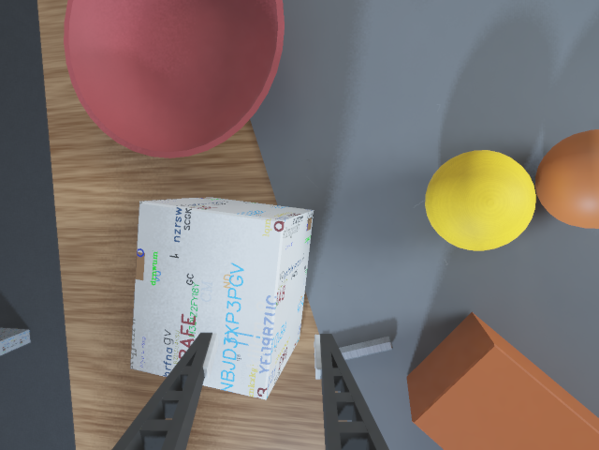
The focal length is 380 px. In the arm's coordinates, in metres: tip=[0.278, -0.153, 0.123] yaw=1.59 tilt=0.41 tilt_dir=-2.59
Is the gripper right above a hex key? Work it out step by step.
Hex key: at (366, 348)
Where the gripper would land: (311, 279)
Gap right in the picture ≈ 0.030 m
Gap up in the picture ≈ -0.033 m
Picture right, in the arm's axes = (cos(yaw), sin(yaw)) = (cos(1.59), sin(1.59)) = (-0.019, 1.000)
Picture up, in the arm's axes = (-sin(yaw), cos(yaw)) = (-1.000, -0.019)
Move = gap right * picture right + gap up * picture up = 0.030 * (-0.019, 1.000) + (-0.033) * (-1.000, -0.019) = (0.032, 0.031) m
New position = tip + move = (0.278, -0.153) + (0.032, 0.031) = (0.310, -0.122) m
Length of the move = sqrt(0.032^2 + 0.031^2) = 0.045 m
Lined up (within 0.02 m)? 0.045 >= 0.02, so no
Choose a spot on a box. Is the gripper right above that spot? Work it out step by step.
Box: at (220, 287)
Where the gripper would land: (311, 279)
Gap right in the picture ≈ -0.025 m
Gap up in the picture ≈ 0.010 m, after correcting for the viewing angle (in raw pixels, the point is below the landing spot)
Picture right, in the arm's axes = (cos(yaw), sin(yaw)) = (cos(1.59), sin(1.59)) = (-0.019, 1.000)
Picture up, in the arm's axes = (-sin(yaw), cos(yaw)) = (-1.000, -0.019)
Move = gap right * picture right + gap up * picture up = -0.025 * (-0.019, 1.000) + 0.010 * (-1.000, -0.019) = (-0.010, -0.025) m
New position = tip + move = (0.278, -0.153) + (-0.010, -0.025) = (0.268, -0.178) m
Length of the move = sqrt((-0.010)^2 + (-0.025)^2) = 0.027 m
Lined up (within 0.02 m)? 0.027 >= 0.02, so no
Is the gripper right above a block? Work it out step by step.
Block: at (494, 397)
Where the gripper would land: (311, 279)
Gap right in the picture ≈ 0.082 m
Gap up in the picture ≈ -0.034 m
Picture right, in the arm's axes = (cos(yaw), sin(yaw)) = (cos(1.59), sin(1.59)) = (-0.019, 1.000)
Picture up, in the arm's axes = (-sin(yaw), cos(yaw)) = (-1.000, -0.019)
Move = gap right * picture right + gap up * picture up = 0.082 * (-0.019, 1.000) + (-0.034) * (-1.000, -0.019) = (0.032, 0.083) m
New position = tip + move = (0.278, -0.153) + (0.032, 0.083) = (0.310, -0.070) m
Length of the move = sqrt(0.032^2 + 0.083^2) = 0.089 m
Lined up (within 0.02 m)? 0.089 >= 0.02, so no
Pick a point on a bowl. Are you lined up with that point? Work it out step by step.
Bowl: at (172, 68)
Where the gripper would land: (311, 279)
Gap right in the picture ≈ -0.078 m
Gap up in the picture ≈ 0.112 m
Picture right, in the arm's axes = (cos(yaw), sin(yaw)) = (cos(1.59), sin(1.59)) = (-0.019, 1.000)
Picture up, in the arm's axes = (-sin(yaw), cos(yaw)) = (-1.000, -0.019)
Move = gap right * picture right + gap up * picture up = -0.078 * (-0.019, 1.000) + 0.112 * (-1.000, -0.019) = (-0.111, -0.080) m
New position = tip + move = (0.278, -0.153) + (-0.111, -0.080) = (0.167, -0.233) m
Length of the move = sqrt((-0.111)^2 + (-0.080)^2) = 0.137 m
Lined up (within 0.02 m)? 0.137 >= 0.02, so no
